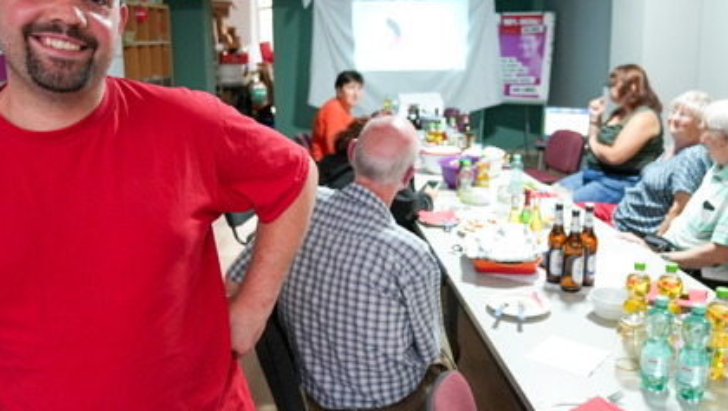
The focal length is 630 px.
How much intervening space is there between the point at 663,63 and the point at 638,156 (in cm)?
91

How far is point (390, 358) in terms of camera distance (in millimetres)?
1748

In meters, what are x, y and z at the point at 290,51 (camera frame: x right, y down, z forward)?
(-0.86, -1.82, 7.26)

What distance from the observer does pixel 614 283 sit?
210 cm

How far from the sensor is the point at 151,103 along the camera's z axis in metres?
1.05

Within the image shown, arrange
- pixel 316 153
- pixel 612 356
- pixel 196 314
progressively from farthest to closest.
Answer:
pixel 316 153, pixel 612 356, pixel 196 314

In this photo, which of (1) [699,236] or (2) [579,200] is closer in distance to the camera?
(1) [699,236]

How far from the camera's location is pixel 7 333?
3.18 feet

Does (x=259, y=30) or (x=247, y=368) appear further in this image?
(x=259, y=30)

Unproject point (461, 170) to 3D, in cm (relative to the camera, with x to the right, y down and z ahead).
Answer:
(52, -19, 331)

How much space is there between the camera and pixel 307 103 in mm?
7421

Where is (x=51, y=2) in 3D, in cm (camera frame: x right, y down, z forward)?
(-47, -31, 94)

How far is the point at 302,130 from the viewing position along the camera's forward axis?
7438mm

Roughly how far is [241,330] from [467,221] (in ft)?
5.69

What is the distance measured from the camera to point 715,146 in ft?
8.28

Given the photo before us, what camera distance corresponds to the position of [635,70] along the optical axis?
3795mm

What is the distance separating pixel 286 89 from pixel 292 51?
0.45 m

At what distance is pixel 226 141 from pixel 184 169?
92 mm

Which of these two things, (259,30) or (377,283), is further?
(259,30)

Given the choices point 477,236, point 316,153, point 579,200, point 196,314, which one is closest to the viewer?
point 196,314

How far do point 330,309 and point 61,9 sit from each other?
1049 mm

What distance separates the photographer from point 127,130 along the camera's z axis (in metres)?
1.01

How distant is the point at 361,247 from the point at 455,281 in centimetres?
58
